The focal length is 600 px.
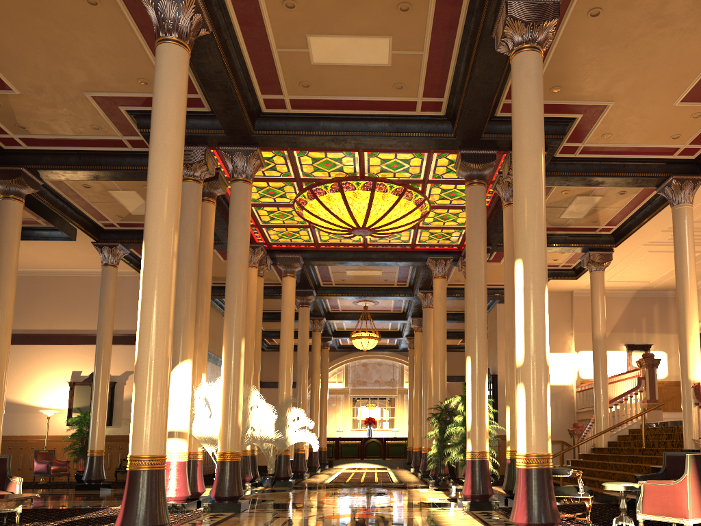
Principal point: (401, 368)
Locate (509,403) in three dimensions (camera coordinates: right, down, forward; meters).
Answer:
(1.97, 0.59, 10.42)

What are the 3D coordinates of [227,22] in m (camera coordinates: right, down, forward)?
(-2.14, -4.24, 7.29)

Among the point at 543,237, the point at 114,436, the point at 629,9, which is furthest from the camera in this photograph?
the point at 114,436

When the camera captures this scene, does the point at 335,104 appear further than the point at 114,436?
No

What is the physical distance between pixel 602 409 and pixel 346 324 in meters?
13.7

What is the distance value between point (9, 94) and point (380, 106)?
5.51 m

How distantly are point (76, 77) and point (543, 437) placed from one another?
26.8 feet

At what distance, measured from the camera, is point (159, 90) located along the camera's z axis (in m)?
6.36

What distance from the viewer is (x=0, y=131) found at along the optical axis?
9.90 m

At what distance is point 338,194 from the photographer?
1175cm

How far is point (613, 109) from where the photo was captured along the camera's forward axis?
30.5 ft

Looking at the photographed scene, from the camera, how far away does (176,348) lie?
944 centimetres

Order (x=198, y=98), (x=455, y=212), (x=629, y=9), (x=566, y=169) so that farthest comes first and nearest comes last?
(x=455, y=212)
(x=566, y=169)
(x=198, y=98)
(x=629, y=9)

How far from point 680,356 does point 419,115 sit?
20.6ft

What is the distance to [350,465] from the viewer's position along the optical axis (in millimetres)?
27053

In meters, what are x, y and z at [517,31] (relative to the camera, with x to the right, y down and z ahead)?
(1.28, -3.73, 6.58)

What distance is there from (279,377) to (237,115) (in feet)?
24.4

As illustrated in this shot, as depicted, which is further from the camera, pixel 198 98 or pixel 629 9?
pixel 198 98

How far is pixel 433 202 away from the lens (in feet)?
41.9

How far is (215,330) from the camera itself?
72.9 ft

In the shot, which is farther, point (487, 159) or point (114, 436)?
point (114, 436)

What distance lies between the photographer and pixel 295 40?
7.68 m

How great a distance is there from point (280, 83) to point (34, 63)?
3.30 metres
